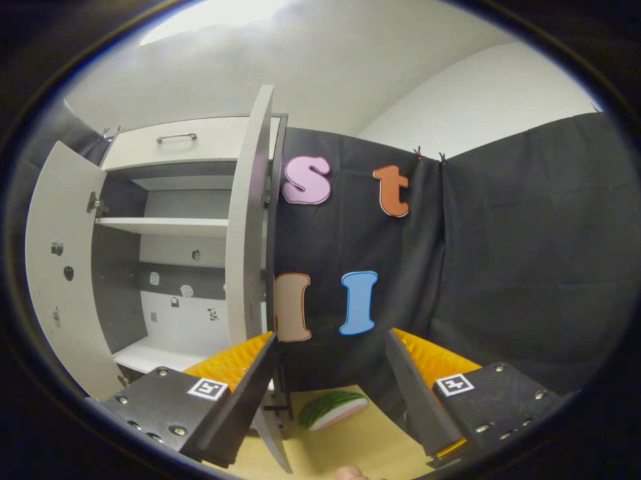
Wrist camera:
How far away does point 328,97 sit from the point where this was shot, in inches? Depth: 56.2 inches.
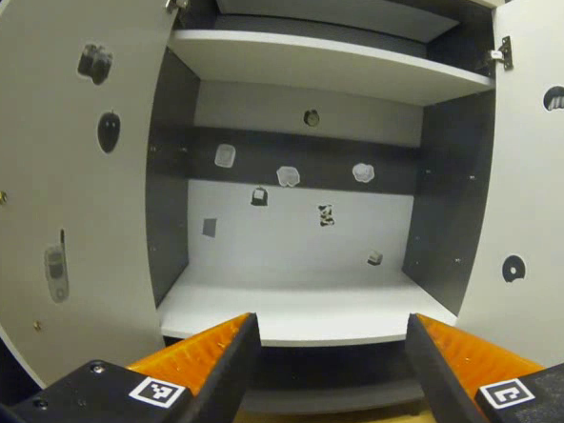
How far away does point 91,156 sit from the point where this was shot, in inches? Depth: 8.0 inches.
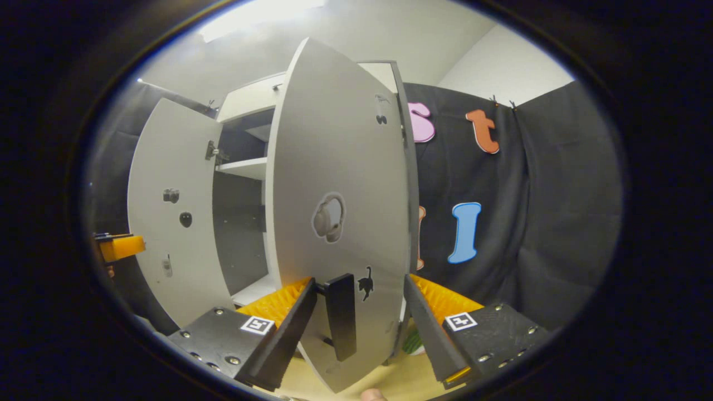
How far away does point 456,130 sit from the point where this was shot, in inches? Depth: 25.6 inches.
